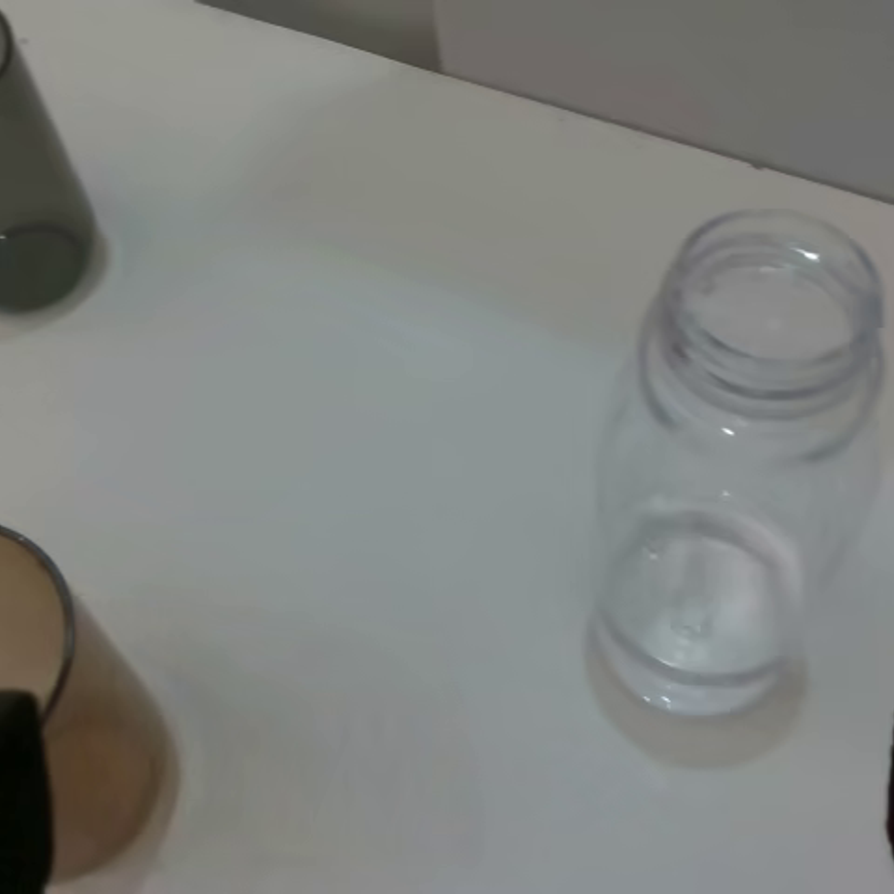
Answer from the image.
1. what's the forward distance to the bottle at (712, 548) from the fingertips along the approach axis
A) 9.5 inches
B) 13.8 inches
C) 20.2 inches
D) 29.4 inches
A)
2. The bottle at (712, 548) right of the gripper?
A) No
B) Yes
B)
